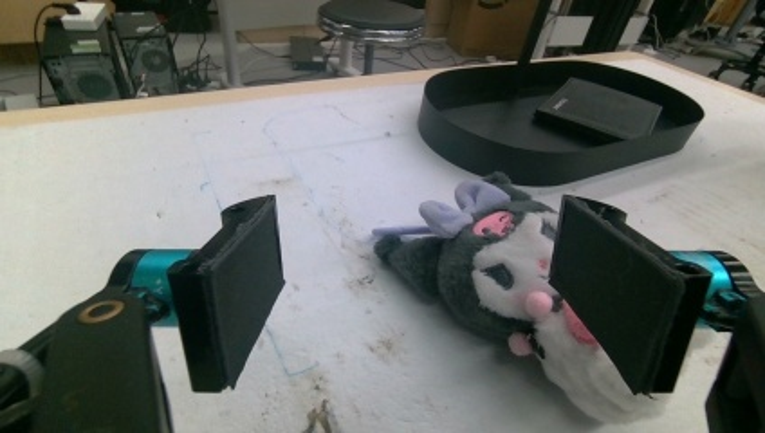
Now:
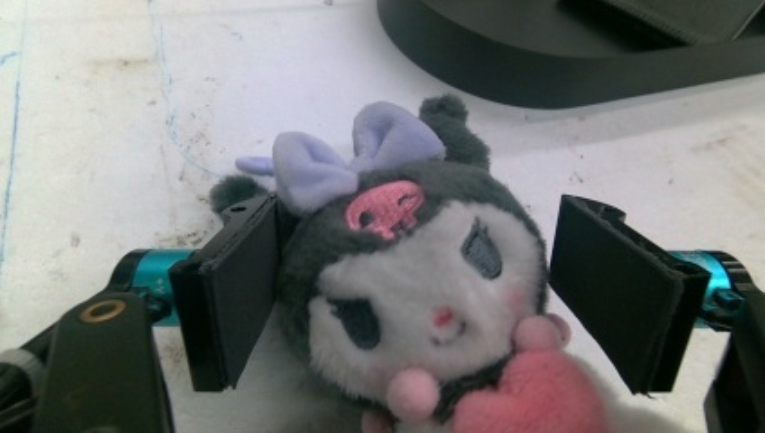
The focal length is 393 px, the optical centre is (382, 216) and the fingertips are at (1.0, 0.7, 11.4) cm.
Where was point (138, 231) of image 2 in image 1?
[331, 279]
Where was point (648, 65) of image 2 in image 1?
[605, 154]
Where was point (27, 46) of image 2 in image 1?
[213, 177]
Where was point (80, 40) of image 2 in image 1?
[243, 171]
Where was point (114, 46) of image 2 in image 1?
[265, 172]
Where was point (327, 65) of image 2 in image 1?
[404, 173]
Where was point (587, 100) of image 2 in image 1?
[573, 178]
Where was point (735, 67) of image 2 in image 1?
[656, 151]
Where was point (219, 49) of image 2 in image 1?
[332, 168]
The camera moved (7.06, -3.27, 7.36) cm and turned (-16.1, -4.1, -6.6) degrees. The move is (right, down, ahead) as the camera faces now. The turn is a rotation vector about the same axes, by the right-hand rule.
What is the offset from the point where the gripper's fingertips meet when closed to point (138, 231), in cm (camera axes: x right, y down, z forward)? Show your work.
Match in image 1: (331, 279)
Lens distortion: small
Corrected for the turn = (331, 279) rotated by (16.1, 4.1, 6.6) degrees = (359, 163)
Shift in x = 359 - 138 = 221 px
Pixels from centre = 359 - 382 = -23 px
Depth = (focal length * move right - pixels from centre * move ahead) / shift = (393 * 7.06 - (-23) * 7.36) / 221 = (2774.58 - (-169.28)) / 221 = 2943.86 / 221 = 13.3 cm
Right of the camera = (x - centre x) * depth / focal length = (138 - 382) * 13.3 / 393 = -8.3 cm
Down from the camera = (y - centre y) * depth / focal length = (231 - 216) * 13.3 / 393 = 0.5 cm
From the fingertips = (right, down, depth) - fingertips = (-8.3, 0.5, 13.3) - (1.0, 0.7, 11.4) = (-9.3, -0.2, 1.9) cm
Between the fingers? no
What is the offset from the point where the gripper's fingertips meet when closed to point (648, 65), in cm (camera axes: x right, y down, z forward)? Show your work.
Match in image 1: (605, 154)
Lens distortion: small
Corrected for the turn = (605, 154) rotated by (16.1, 4.1, 6.6) degrees = (678, 59)
Shift in x = 678 - 648 = 30 px
Pixels from centre = 678 - 382 = 296 px
Depth = (focal length * move right - pixels from centre * move ahead) / shift = (393 * 7.06 - 296 * 7.36) / 30 = (2774.58 - 2178.56) / 30 = 596.02 / 30 = 19.9 cm
Right of the camera ≈ 13.6 cm
Down from the camera ≈ -7.8 cm
From the fingertips = (right, down, depth) - fingertips = (13.6, -7.8, 19.9) - (1.0, 0.7, 11.4) = (12.6, -8.5, 8.5) cm
Between the fingers? no
